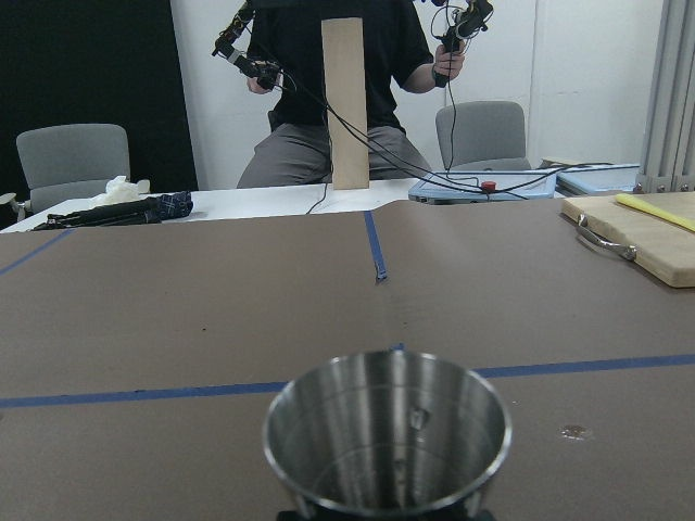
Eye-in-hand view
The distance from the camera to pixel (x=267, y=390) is 31.3 centimetres.
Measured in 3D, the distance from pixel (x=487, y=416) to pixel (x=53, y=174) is 250.4 centimetres.
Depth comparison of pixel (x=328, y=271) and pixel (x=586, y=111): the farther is pixel (x=586, y=111).
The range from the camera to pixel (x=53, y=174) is 219.6 centimetres.
